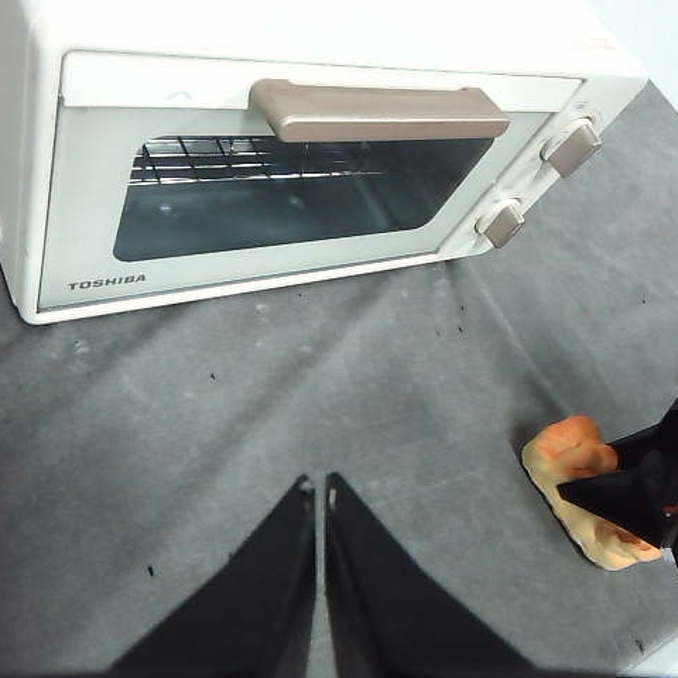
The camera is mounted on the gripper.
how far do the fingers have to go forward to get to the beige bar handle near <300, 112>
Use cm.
15.5
